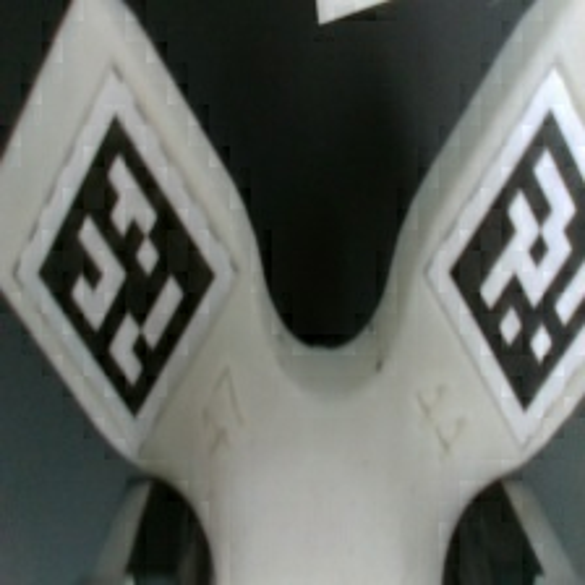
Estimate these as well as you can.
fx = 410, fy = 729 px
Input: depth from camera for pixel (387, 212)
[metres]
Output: 0.105
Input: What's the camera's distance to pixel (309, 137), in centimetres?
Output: 10.1
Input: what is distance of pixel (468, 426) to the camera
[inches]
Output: 2.7
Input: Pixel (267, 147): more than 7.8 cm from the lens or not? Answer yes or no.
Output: Yes.
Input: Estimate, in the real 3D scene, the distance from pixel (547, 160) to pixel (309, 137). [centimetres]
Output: 5.4
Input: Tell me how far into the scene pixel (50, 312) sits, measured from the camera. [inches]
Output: 2.5
